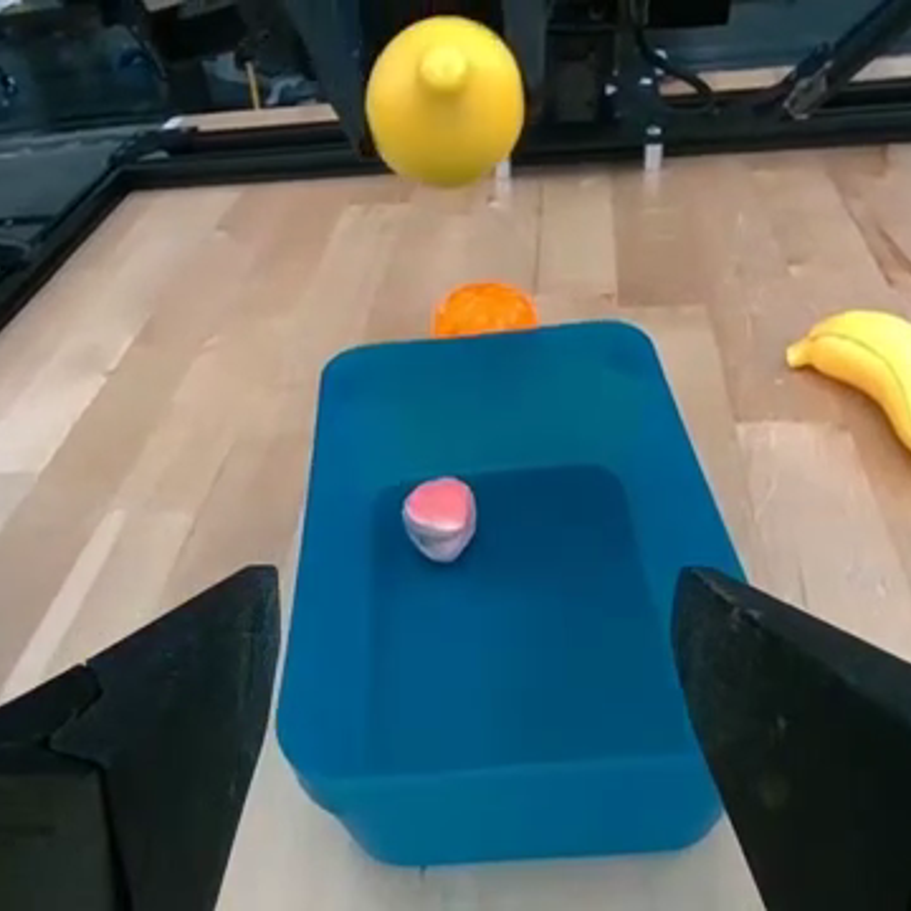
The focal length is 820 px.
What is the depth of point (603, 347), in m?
0.33
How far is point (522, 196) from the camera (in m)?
0.58
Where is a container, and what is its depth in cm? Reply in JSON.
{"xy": [487, 730], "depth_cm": 26.6}
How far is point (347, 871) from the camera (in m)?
0.24
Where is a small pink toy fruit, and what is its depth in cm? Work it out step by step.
Pixel: (441, 517)
Opposite edges: (439, 479), (439, 560)
Apparent size = 560 − 479 = 81 px
True size ≈ 3.1 cm
Distance = focal length × true size / apparent size = 820 × 3.1 / 81 = 31.4 cm
